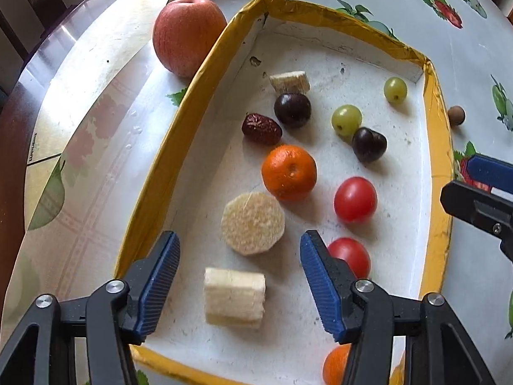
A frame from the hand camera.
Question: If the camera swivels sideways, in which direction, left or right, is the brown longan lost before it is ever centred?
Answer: left

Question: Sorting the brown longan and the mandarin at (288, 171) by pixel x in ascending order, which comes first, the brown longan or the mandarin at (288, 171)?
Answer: the mandarin

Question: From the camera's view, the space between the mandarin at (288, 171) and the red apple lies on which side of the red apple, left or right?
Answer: right

